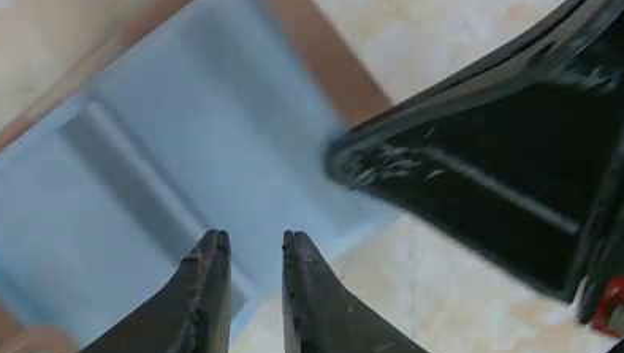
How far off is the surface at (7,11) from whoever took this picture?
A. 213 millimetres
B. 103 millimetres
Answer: A
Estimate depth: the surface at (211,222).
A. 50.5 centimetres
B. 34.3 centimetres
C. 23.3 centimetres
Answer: C
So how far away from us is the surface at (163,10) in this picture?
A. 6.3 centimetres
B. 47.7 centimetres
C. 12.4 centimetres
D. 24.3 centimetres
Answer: D
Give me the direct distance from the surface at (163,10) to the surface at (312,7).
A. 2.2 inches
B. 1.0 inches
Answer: A
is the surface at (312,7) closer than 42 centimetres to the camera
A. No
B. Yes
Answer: B
